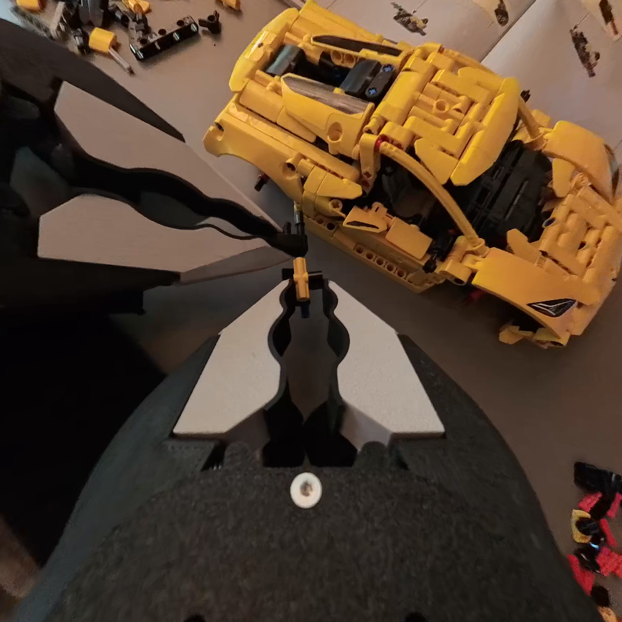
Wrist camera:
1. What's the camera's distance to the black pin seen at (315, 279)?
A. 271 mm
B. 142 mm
B.
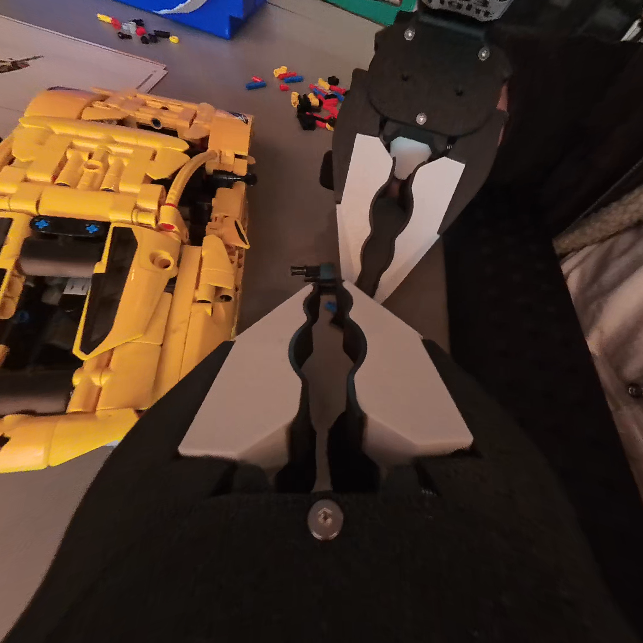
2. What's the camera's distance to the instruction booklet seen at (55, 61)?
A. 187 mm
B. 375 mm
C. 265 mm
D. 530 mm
C.
